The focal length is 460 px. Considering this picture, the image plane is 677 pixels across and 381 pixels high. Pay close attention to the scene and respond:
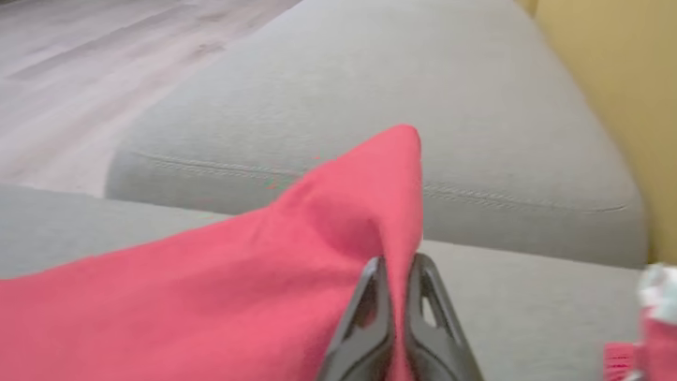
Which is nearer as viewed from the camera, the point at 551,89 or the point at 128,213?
the point at 128,213

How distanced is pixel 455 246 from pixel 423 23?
1.972ft

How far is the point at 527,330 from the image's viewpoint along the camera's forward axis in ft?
0.707

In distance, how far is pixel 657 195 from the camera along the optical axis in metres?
0.441

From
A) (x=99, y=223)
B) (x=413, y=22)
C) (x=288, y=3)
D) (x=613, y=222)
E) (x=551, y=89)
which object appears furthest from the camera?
(x=288, y=3)

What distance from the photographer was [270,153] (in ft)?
1.480

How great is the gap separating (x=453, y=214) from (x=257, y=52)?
15.00 inches

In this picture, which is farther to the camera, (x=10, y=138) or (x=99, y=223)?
(x=10, y=138)

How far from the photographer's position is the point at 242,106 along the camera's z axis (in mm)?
504

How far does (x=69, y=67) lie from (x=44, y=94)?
0.245 m

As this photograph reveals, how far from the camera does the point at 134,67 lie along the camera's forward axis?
1.686m

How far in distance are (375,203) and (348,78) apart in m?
0.452

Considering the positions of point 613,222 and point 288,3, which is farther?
point 288,3

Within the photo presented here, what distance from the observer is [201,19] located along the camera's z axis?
2.297 m

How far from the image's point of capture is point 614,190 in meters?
0.417

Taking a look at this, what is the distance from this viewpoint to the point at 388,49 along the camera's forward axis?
0.659m

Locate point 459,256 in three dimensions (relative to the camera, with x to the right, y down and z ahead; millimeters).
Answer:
(76, 42, 285)

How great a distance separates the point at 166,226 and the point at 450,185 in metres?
0.239

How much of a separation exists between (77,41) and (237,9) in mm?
824

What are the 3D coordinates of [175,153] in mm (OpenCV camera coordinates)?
(-153, -33, 464)

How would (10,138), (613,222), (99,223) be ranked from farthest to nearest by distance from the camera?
(10,138) → (613,222) → (99,223)

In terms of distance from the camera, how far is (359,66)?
58.7 centimetres

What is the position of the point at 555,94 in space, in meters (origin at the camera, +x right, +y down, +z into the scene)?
(0.280, -0.125, 0.582)
